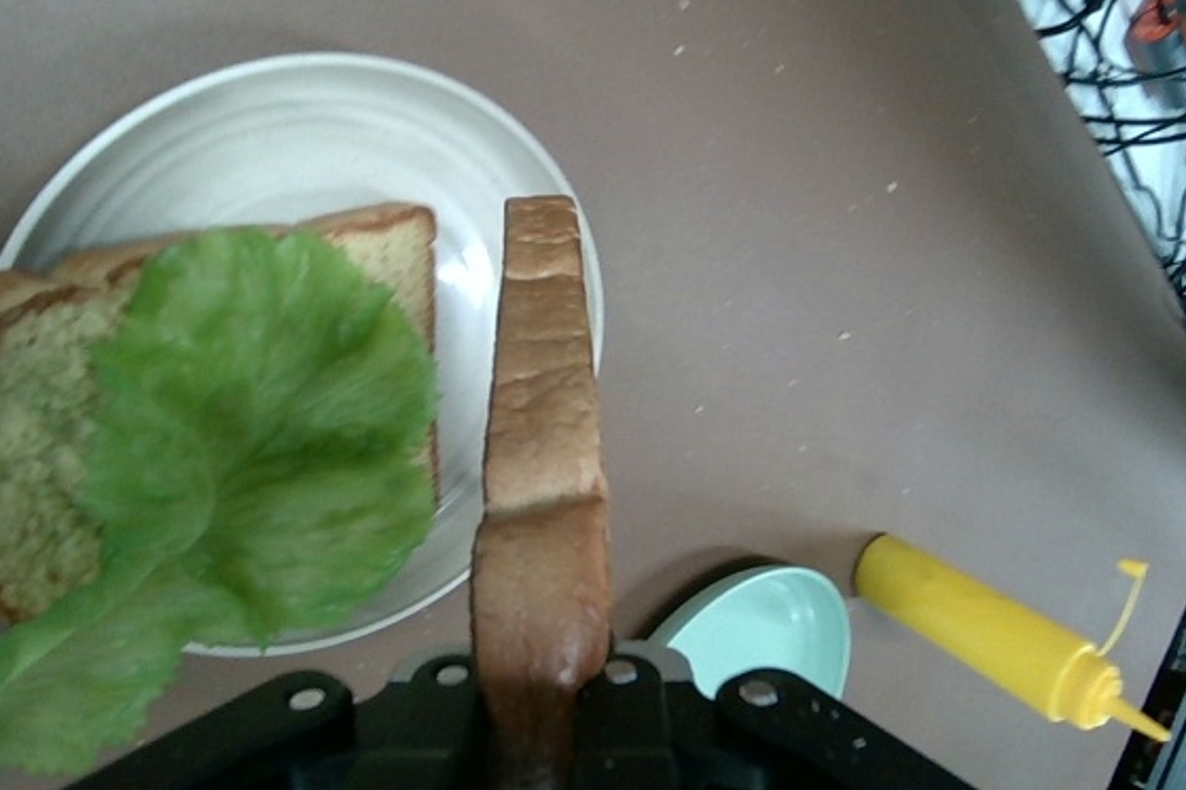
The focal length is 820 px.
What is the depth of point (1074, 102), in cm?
58.5
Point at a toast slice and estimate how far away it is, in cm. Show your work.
Position in the image: (538, 579)
Edges: (486, 498), (606, 498)
Span in pixels = 606 - 486 = 120 px
Physical span ≈ 1.7 cm
Depth = focal length × physical span / span in pixels = 820 × 1.7 / 120 = 11.6 cm
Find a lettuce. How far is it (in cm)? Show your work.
Position in the image: (255, 488)
Edges: (121, 742), (344, 257)
Span in pixels = √((344 - 121)² + (742 - 257)²) = 534 px
Physical span ≈ 12.9 cm
Depth = focal length × physical span / span in pixels = 820 × 12.9 / 534 = 19.8 cm
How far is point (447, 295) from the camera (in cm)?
30.3
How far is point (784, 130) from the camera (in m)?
0.404
